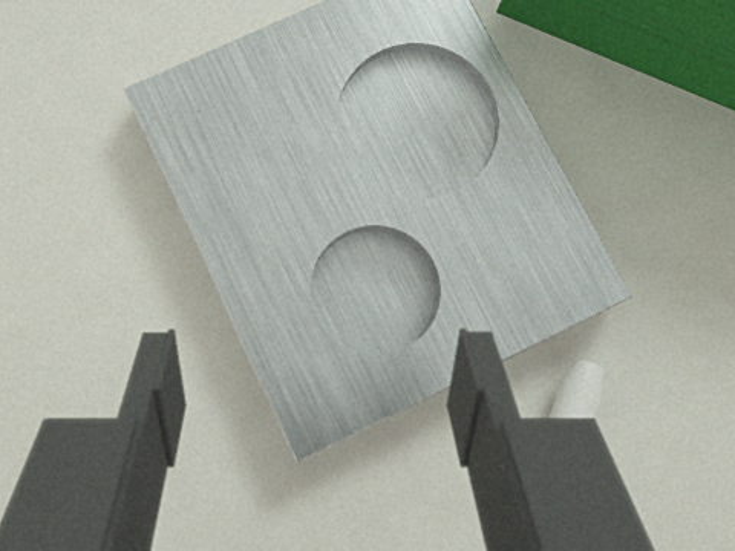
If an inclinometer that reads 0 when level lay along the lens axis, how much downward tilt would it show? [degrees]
80°
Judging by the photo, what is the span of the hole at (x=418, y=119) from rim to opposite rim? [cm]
4 centimetres
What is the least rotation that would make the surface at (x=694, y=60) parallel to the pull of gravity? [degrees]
0°
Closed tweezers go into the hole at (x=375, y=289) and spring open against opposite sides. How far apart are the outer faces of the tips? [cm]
3 centimetres
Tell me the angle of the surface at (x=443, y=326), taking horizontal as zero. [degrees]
1°
